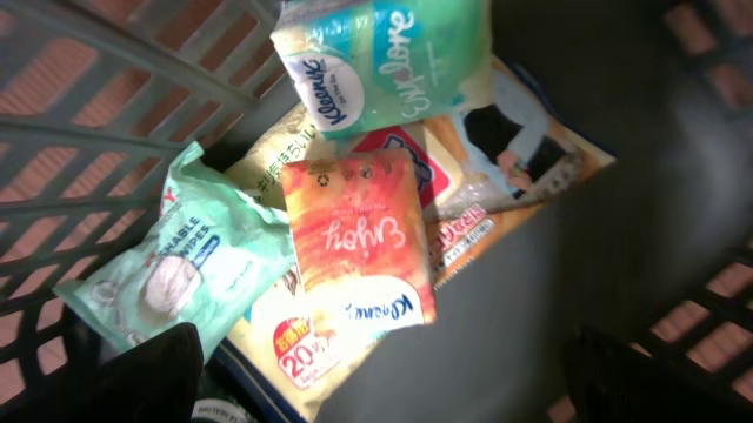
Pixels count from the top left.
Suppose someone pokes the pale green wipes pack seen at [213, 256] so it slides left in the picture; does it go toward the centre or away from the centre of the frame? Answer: away from the centre
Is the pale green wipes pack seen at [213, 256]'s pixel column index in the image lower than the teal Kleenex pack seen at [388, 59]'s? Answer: yes
